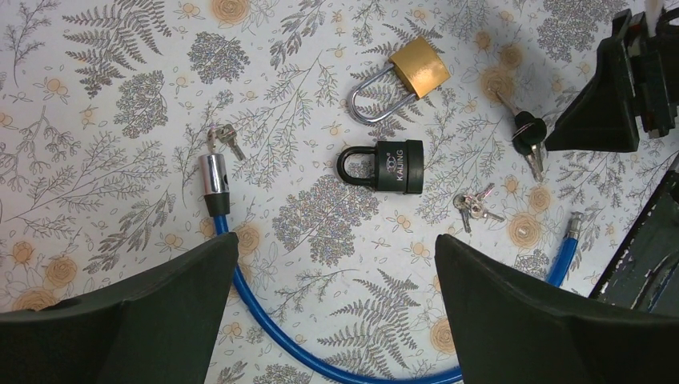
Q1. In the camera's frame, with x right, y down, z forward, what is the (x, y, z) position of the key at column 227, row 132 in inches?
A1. (-4.6, -2.6, 14.1)

